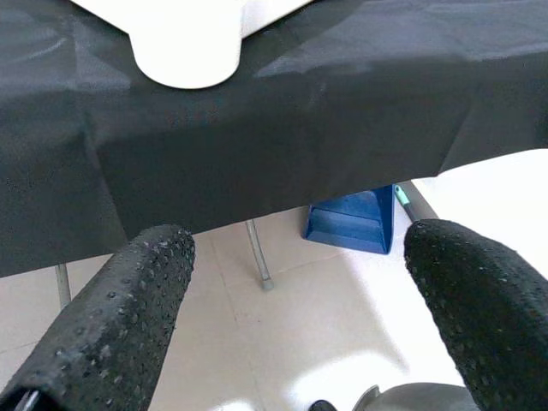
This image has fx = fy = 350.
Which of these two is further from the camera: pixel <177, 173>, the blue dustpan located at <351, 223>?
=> The blue dustpan located at <351, 223>.
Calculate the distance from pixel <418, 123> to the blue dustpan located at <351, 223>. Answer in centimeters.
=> 63.3 cm.
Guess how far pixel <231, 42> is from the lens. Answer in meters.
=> 0.187 m.
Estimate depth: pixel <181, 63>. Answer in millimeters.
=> 184 mm.
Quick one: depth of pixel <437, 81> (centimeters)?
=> 27.0 cm.
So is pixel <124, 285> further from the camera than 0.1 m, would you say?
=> No.
